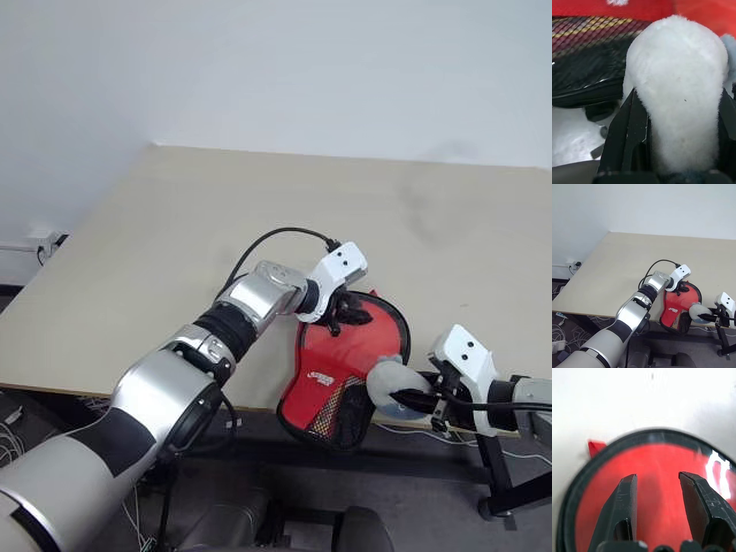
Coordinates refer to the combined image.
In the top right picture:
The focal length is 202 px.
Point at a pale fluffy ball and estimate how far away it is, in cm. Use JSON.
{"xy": [676, 80], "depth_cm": 6.8}
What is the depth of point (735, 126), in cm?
6.3
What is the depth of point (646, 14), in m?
0.153
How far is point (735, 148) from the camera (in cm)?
6.1
